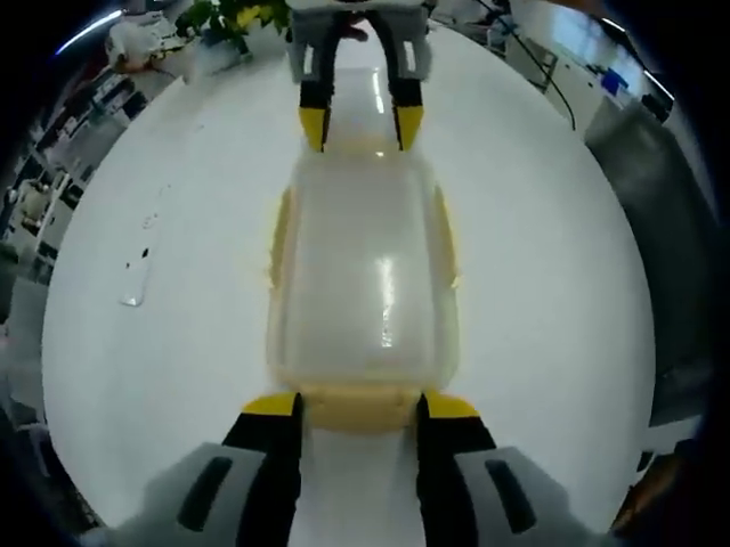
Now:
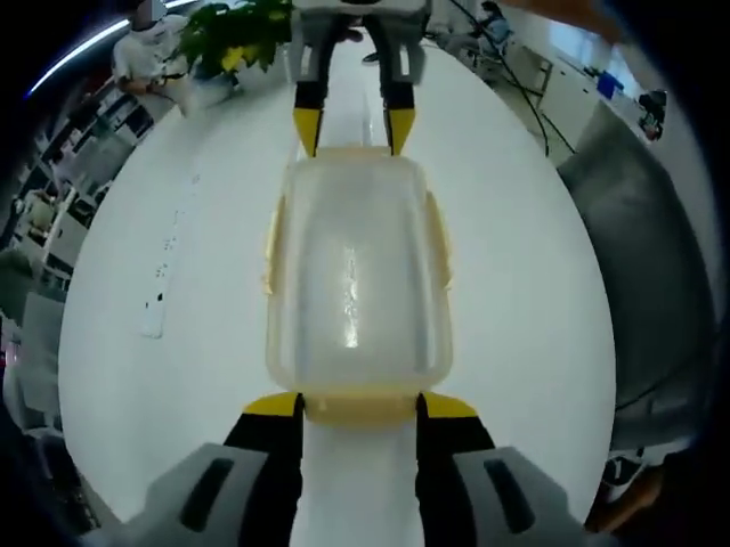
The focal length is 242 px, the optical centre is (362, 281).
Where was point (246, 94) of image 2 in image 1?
[254, 60]
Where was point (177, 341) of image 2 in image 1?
[160, 306]
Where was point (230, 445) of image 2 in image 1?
on the gripper
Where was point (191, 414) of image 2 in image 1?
[175, 407]
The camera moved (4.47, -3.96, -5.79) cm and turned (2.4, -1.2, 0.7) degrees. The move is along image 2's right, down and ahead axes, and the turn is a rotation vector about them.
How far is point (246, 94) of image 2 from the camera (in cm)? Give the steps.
In image 1: (254, 60)
Lens distortion: too large to triangulate
Estimated depth ≈ 45.3 cm
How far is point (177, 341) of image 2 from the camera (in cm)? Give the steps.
In image 1: (160, 306)
Lens distortion: too large to triangulate
Estimated depth ≈ 21.2 cm
